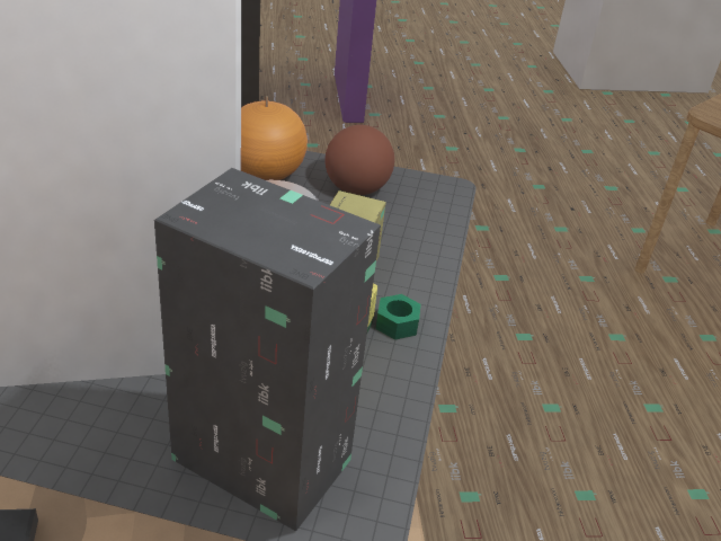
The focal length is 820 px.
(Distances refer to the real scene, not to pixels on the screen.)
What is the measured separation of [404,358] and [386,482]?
4.63 inches

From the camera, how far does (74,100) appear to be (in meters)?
0.443

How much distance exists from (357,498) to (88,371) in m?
0.209

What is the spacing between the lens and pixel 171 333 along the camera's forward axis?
0.450 meters

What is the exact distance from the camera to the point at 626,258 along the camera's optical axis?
2.261m

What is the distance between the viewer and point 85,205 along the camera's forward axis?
0.484 meters

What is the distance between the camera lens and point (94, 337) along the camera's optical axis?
546mm

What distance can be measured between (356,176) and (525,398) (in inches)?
45.76

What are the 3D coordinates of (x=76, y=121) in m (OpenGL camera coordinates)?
(-0.159, 0.084, -0.450)

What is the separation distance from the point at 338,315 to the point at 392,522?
159 millimetres

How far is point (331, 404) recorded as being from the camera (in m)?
0.459

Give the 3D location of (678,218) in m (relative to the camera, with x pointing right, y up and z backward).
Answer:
(0.931, 0.153, -2.453)

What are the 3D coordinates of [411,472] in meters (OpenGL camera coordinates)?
(0.033, -0.131, -0.532)

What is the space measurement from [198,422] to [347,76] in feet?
7.510

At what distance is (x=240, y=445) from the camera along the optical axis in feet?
1.546

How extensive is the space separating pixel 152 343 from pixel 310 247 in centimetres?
20.9

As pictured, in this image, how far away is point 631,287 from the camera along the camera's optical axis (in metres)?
2.156

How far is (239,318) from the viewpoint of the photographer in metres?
0.413
